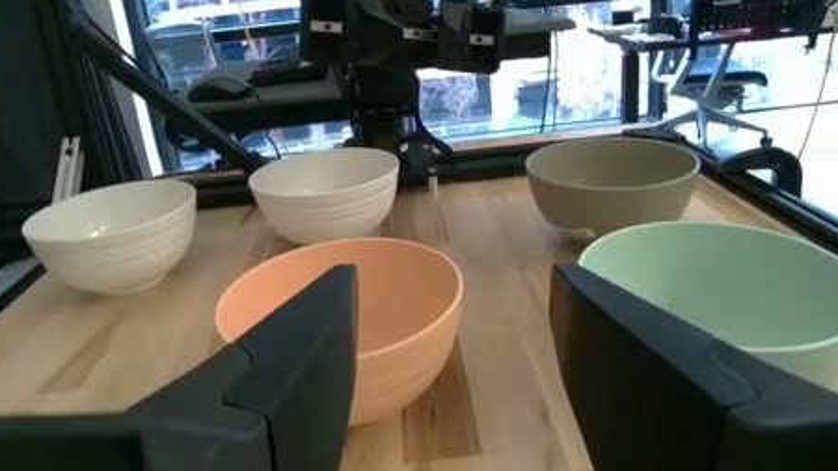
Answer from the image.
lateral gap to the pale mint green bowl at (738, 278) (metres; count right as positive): 0.21
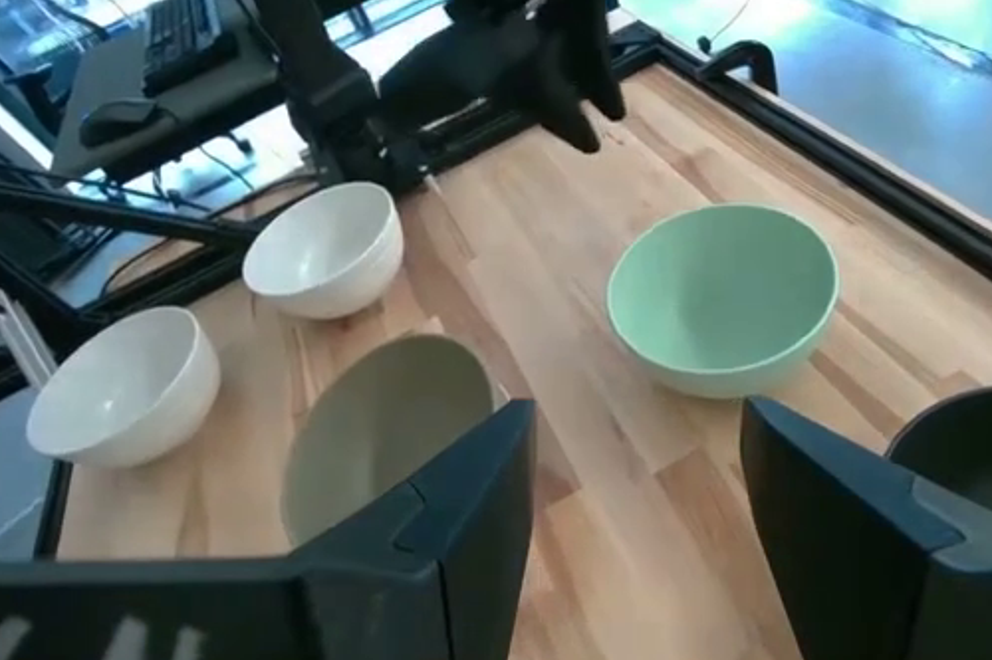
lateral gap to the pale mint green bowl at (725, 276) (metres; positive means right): 0.09
